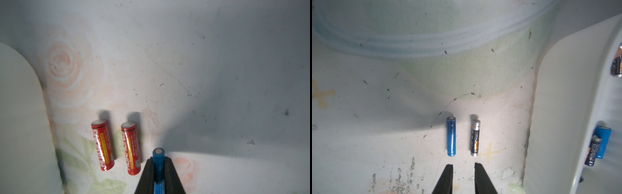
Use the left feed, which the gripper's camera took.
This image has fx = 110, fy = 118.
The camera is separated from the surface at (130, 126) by 9.5 centimetres.
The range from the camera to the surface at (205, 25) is 7.7 centimetres.
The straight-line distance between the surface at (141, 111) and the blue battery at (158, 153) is 3.6 centimetres.
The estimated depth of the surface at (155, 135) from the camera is 10.5 centimetres.
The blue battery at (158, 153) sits 8.8 centimetres from the camera.
